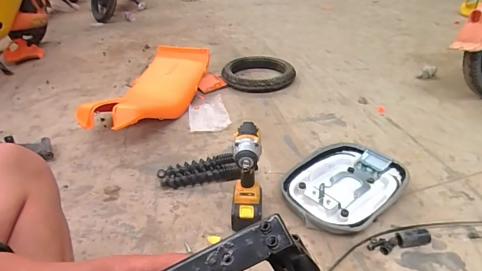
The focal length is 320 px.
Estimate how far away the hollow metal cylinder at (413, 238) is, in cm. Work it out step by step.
Opposite edges: (397, 240), (430, 235)
True span ≈ 8.2 cm
Apparent span = √((430 - 397)² + (240 - 235)²) = 33 px
Depth = focal length × true span / apparent span = 320 × 8.2 / 33 = 79.5 cm
